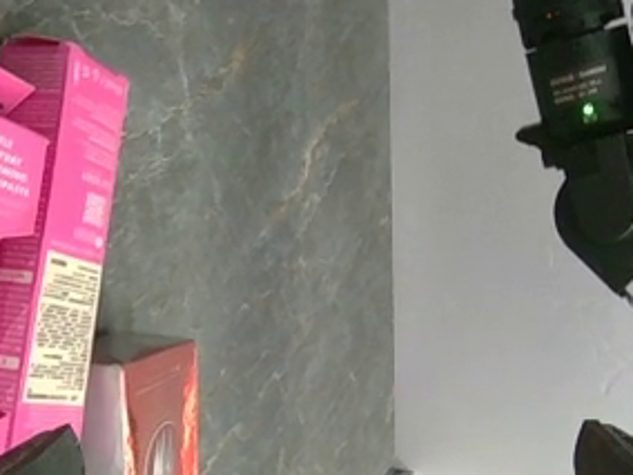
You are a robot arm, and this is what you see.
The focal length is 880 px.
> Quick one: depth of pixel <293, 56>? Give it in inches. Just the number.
22.4
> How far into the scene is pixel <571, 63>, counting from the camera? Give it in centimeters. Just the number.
46.7
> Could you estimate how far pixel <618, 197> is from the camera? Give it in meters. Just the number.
0.457
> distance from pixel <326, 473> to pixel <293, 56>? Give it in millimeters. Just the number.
305
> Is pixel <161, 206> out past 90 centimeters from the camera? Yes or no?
No
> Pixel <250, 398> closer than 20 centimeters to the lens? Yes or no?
No
